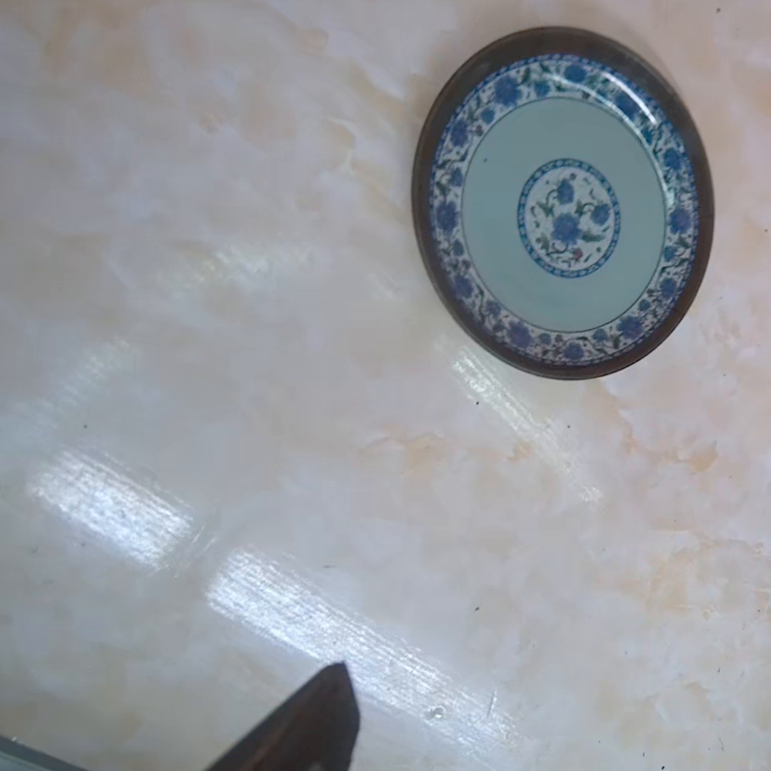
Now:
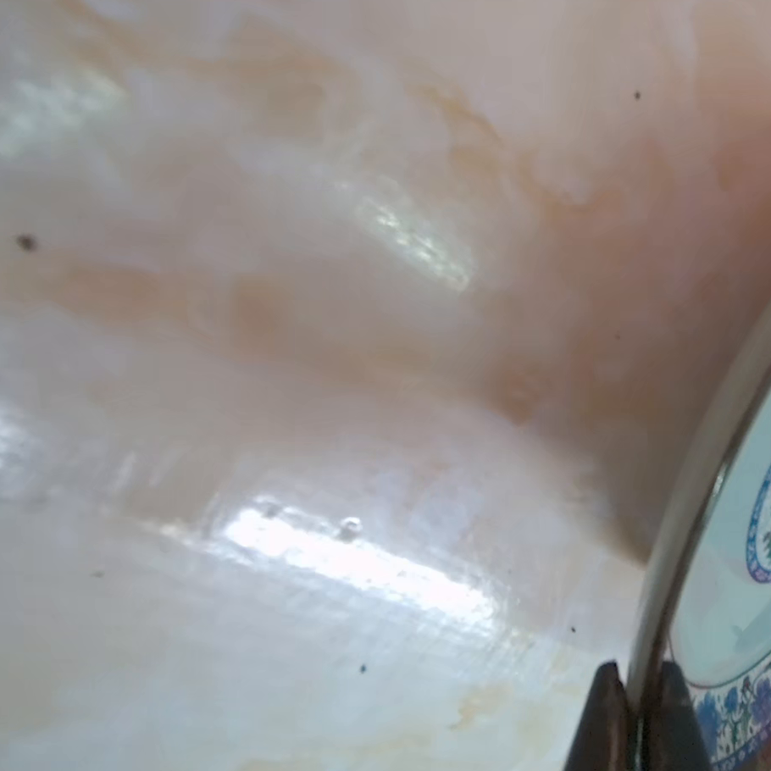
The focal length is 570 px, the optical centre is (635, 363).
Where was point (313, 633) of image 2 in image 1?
[460, 376]
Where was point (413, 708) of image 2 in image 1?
[491, 438]
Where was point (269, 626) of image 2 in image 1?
[446, 366]
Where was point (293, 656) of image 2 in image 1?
[451, 384]
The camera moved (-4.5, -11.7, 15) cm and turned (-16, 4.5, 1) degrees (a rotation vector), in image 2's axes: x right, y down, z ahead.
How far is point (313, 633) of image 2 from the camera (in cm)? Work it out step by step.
Match in image 1: (460, 376)
Lens distortion: small, but non-square pixels can throw off triangulation
Depth ≈ 11.0 cm
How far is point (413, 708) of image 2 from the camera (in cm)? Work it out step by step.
Match in image 1: (491, 438)
Lens distortion: small, but non-square pixels can throw off triangulation
Depth ≈ 13.0 cm
